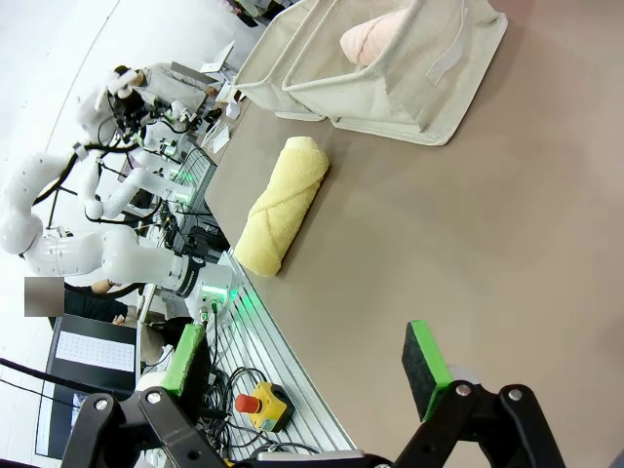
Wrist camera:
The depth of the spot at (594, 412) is 169 millimeters.
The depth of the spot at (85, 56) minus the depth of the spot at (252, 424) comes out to 2869 millimeters.
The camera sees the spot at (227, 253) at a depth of 1127 millimeters.
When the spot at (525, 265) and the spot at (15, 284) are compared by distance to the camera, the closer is the spot at (525, 265).
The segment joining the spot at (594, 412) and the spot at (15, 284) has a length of 4695 millimeters.
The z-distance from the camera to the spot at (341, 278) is 440 millimeters.
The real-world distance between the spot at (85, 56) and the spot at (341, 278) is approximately 5079 millimeters.
